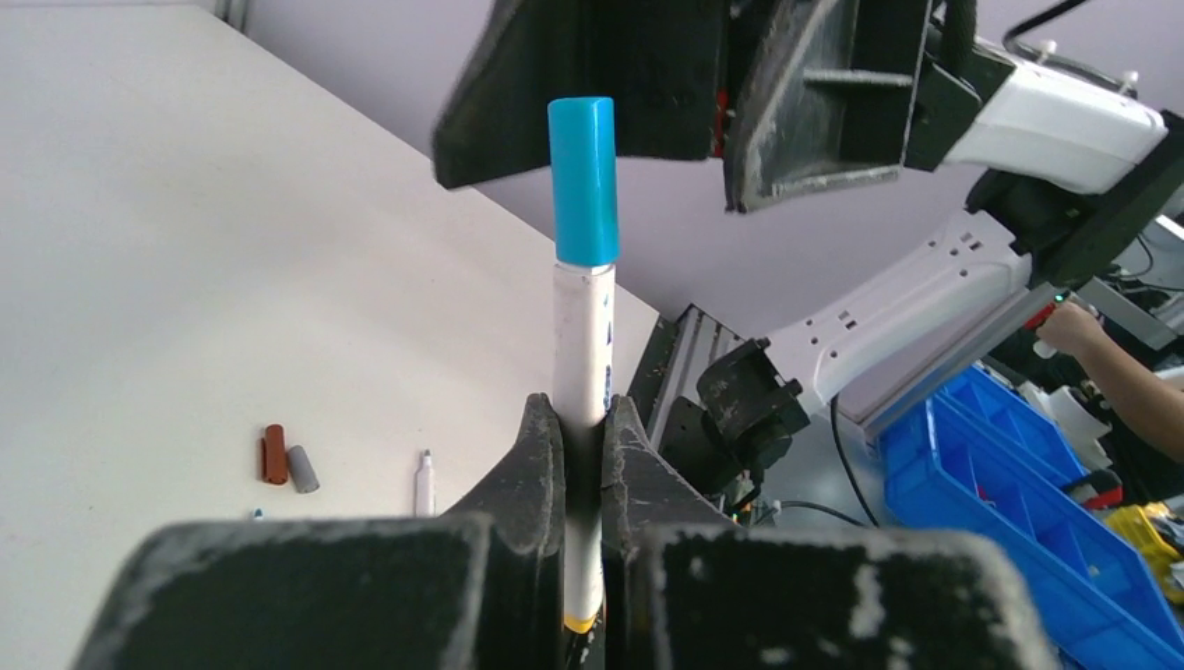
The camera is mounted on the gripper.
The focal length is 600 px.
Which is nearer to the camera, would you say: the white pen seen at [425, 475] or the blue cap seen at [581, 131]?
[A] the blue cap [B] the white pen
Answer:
[A]
